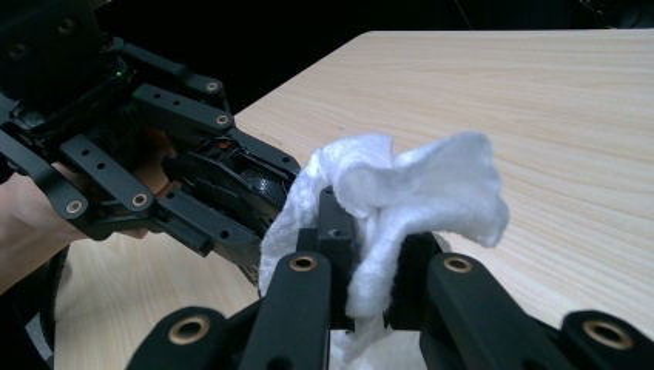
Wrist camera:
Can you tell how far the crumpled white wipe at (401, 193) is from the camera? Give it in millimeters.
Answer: It's 84 millimeters away.
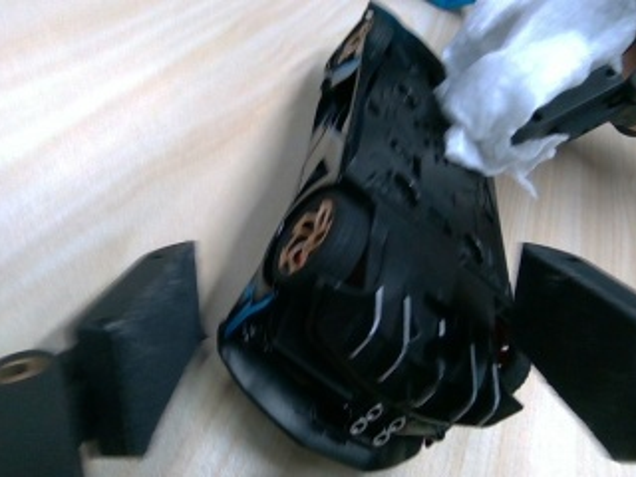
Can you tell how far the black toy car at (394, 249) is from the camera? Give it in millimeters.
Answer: It's 82 millimeters away.
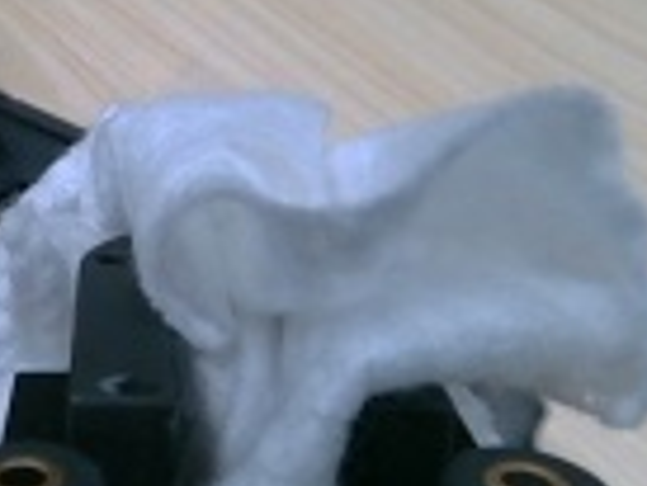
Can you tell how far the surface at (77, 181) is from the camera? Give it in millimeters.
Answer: It's 95 millimeters away.
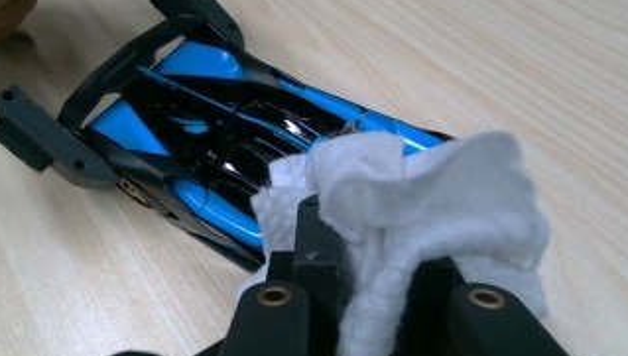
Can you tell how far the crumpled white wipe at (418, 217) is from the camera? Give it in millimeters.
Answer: It's 80 millimeters away.
